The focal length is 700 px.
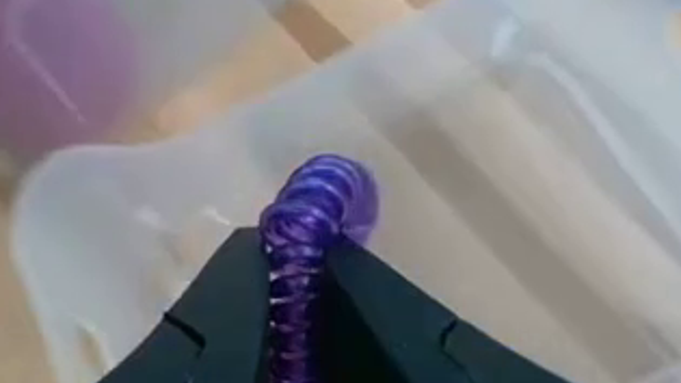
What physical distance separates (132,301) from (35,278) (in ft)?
0.247

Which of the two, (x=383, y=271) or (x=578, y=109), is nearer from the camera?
(x=383, y=271)

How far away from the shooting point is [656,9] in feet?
0.711

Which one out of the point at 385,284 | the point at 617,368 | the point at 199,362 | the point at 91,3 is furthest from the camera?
the point at 617,368

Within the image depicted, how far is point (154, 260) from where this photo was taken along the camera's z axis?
0.254 m

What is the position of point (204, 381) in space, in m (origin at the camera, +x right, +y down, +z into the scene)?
(-0.012, 0.017, 0.062)

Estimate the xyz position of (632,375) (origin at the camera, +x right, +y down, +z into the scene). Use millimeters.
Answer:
(91, 58, 244)

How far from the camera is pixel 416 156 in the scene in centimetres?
26.4

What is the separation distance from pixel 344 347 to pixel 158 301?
0.181 m

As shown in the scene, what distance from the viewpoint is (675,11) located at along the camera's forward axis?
210mm

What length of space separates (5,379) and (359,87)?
0.171 m

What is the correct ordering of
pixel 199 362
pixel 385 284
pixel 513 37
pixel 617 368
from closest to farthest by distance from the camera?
pixel 199 362
pixel 385 284
pixel 617 368
pixel 513 37

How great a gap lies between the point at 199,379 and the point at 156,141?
21.7 cm

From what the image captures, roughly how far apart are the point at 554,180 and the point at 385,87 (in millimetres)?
68

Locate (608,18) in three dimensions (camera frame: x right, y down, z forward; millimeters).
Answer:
(90, -59, 251)

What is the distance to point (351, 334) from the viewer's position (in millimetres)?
81

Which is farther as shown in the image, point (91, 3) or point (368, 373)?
point (91, 3)

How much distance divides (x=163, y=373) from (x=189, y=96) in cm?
22.1

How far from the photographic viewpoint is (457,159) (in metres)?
0.263

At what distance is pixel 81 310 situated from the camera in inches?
7.44

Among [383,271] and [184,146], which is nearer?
[383,271]

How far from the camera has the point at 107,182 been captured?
0.672ft

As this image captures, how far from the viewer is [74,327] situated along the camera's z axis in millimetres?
182
